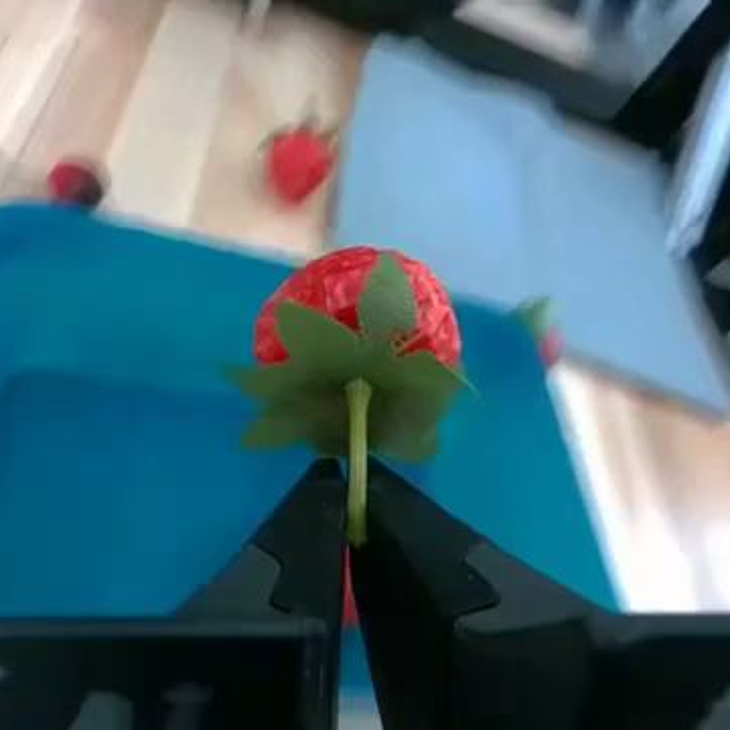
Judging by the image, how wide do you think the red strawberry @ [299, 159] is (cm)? 3.6 cm
